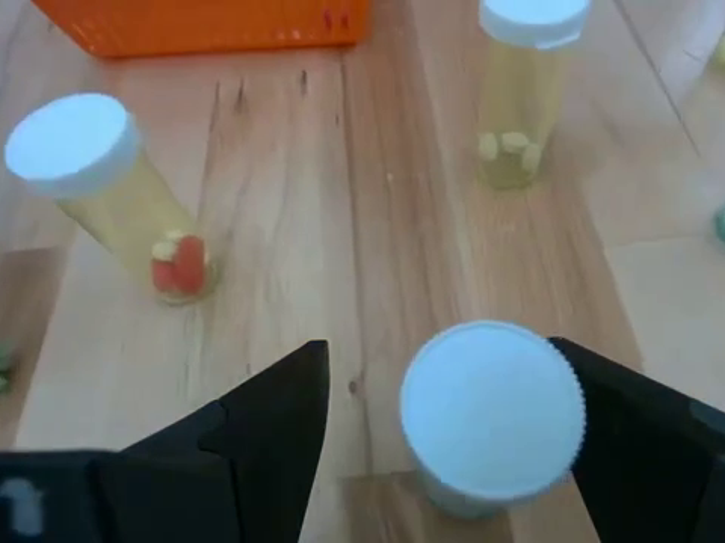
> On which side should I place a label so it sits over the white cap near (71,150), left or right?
Left
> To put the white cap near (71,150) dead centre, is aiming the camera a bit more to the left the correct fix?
Yes
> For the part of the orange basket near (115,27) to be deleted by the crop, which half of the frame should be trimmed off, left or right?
Left
